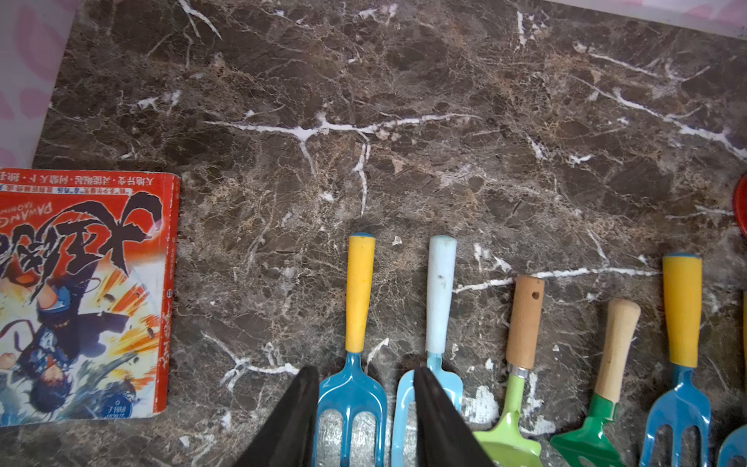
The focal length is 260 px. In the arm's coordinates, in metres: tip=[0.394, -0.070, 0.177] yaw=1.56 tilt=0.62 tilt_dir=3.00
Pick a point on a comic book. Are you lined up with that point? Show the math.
Comic book: at (86, 226)
Spot straight below the gripper: (349, 317)
Error right in the picture ~ -0.239 m
Error up in the picture ~ 0.077 m
Picture right, in the arm's axes = (cos(yaw), sin(yaw)) = (cos(1.56), sin(1.56)) = (0.011, 1.000)
Picture up, in the arm's axes = (-sin(yaw), cos(yaw)) = (-1.000, 0.011)
Move = error right * picture right + error up * picture up = -0.239 * (0.011, 1.000) + 0.077 * (-1.000, 0.011) = (-0.080, -0.238) m
Goal = tip + move = (0.394, -0.070) + (-0.080, -0.238) = (0.314, -0.308) m
Distance to move = sqrt((-0.080)**2 + (-0.238)**2) = 0.251 m
Lined up (within 0.02 m)? 0.251 >= 0.02, so no
